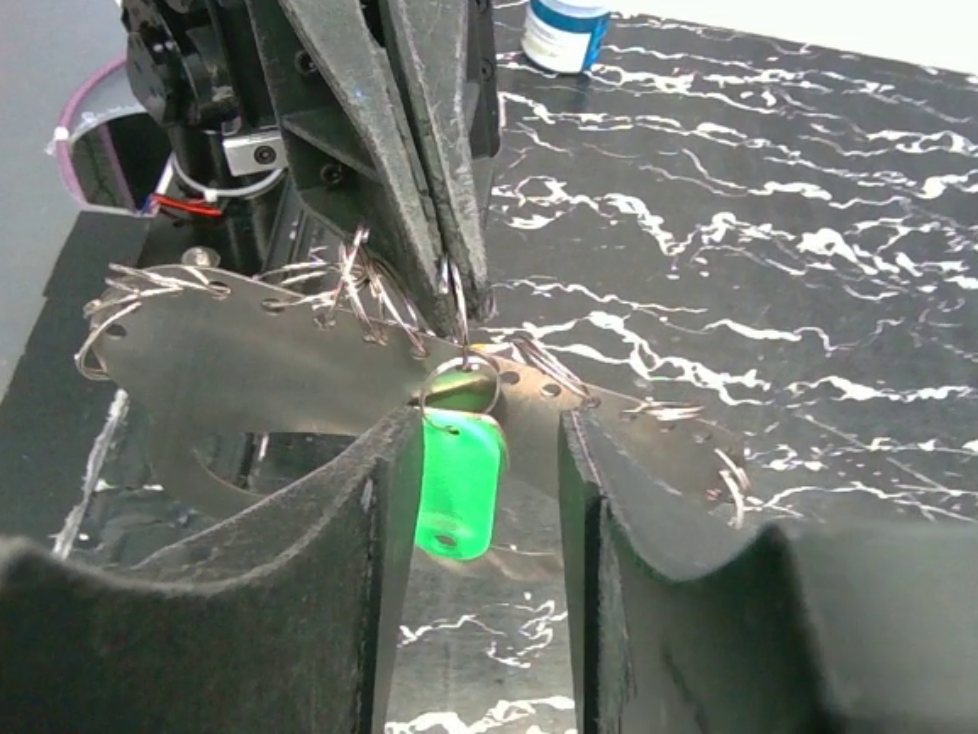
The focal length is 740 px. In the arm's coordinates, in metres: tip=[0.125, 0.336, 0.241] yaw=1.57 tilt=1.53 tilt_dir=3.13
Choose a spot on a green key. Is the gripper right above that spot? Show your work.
Green key: pixel (466, 453)
Spot straight below the gripper: (485, 423)
Offset right in the picture ~ -0.003 m
Offset up in the picture ~ -0.005 m
Picture right, in the arm's axes = (cos(yaw), sin(yaw)) = (cos(1.57), sin(1.57)) = (0.001, 1.000)
Picture up, in the arm's axes = (-sin(yaw), cos(yaw)) = (-1.000, 0.001)
Move = offset right * picture right + offset up * picture up = -0.003 * (0.001, 1.000) + (-0.005) * (-1.000, 0.001) = (0.005, -0.003) m
New position = tip + move = (0.125, 0.336) + (0.005, -0.003) = (0.130, 0.333) m
Length of the move = sqrt(0.005**2 + (-0.003)**2) = 0.006 m
Lined up (within 0.02 m)? 0.006 < 0.02, so yes
